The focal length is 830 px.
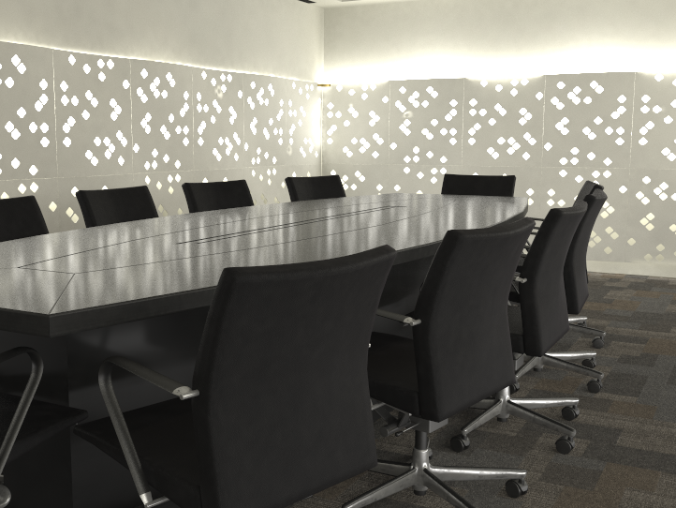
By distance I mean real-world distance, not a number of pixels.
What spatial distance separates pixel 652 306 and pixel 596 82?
1.75 meters

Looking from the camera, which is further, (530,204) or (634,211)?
(530,204)

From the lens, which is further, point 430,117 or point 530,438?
point 430,117

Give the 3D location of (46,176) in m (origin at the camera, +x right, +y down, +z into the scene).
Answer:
(-1.49, -0.39, 4.17)

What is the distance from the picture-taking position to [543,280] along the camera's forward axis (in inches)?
100

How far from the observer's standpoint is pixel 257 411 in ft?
4.61

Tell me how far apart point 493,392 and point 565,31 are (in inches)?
179

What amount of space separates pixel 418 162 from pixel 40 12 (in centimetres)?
325

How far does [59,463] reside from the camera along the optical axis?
72.6 inches

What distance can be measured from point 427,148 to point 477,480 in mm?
4358

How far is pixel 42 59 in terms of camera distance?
4068 mm

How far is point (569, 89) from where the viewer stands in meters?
5.93

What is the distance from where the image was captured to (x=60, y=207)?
4.25 metres

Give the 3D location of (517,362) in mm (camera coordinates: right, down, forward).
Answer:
(577, 349, 2717)

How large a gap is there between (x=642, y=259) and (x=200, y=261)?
457 centimetres

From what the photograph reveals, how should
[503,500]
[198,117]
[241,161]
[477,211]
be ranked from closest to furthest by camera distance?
[503,500] → [477,211] → [198,117] → [241,161]

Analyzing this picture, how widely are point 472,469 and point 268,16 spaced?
4582mm

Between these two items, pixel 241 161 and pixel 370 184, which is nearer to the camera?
pixel 241 161

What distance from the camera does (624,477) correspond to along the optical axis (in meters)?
2.41

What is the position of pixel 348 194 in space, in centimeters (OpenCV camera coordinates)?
(9, -48, 679)

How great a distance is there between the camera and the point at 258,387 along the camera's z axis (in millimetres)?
1399

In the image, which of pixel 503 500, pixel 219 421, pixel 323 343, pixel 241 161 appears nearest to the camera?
pixel 219 421

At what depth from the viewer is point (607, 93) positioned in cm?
583
